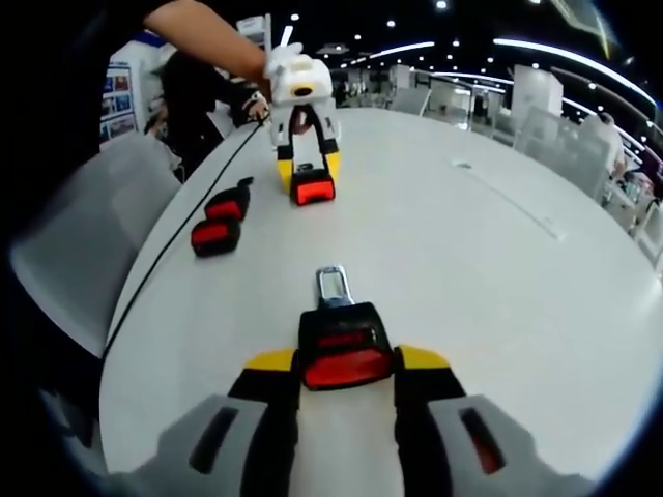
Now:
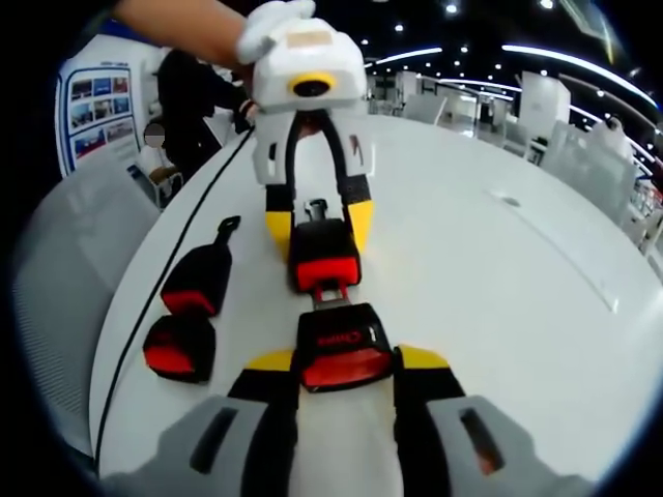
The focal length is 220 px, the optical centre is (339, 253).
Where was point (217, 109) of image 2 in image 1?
[217, 104]
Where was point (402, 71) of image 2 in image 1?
[396, 65]
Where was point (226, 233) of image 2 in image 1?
[244, 186]
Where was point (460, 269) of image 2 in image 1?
[405, 196]
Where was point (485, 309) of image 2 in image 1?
[420, 215]
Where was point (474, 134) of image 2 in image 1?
[469, 126]
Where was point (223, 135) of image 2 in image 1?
[224, 127]
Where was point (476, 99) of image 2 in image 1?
[469, 92]
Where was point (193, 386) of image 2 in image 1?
[221, 258]
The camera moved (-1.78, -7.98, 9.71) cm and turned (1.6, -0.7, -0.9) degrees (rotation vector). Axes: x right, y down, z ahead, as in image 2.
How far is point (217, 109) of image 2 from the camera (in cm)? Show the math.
In image 1: (217, 104)
Lens distortion: too large to triangulate
Depth by eye ≈ 97.8 cm
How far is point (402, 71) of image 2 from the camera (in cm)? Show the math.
In image 1: (396, 65)
Lens distortion: too large to triangulate
Depth by eye ≈ 414.7 cm
